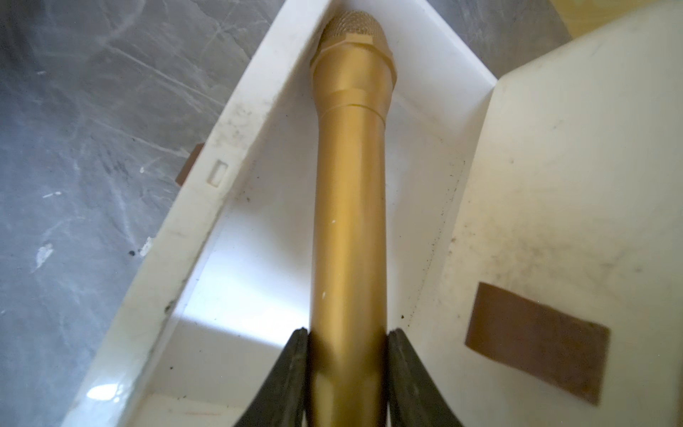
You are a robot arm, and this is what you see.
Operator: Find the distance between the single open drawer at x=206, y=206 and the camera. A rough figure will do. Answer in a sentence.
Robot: Along the camera's viewing axis, the single open drawer at x=206, y=206 is 8 centimeters out.
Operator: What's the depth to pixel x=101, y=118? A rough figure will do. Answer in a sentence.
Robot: The estimated depth of pixel x=101, y=118 from the camera is 13 centimeters.
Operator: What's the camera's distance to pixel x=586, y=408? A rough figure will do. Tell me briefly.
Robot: The camera's distance to pixel x=586, y=408 comes out to 6 centimeters.
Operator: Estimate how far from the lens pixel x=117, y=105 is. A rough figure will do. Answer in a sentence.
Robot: The estimated depth of pixel x=117, y=105 from the camera is 13 centimeters.
